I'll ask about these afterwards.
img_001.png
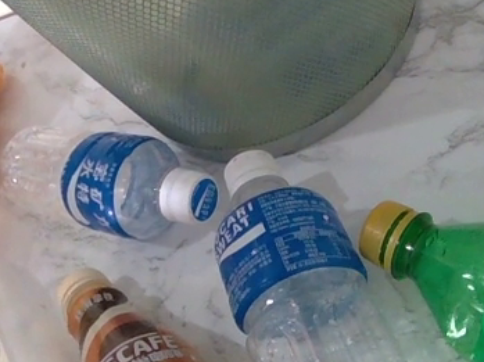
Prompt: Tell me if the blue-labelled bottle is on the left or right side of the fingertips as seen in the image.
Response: Left

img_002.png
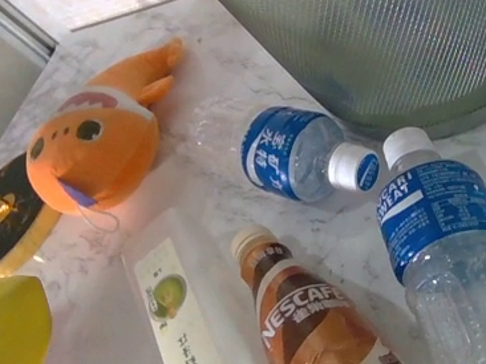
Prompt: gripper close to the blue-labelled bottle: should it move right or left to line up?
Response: Right

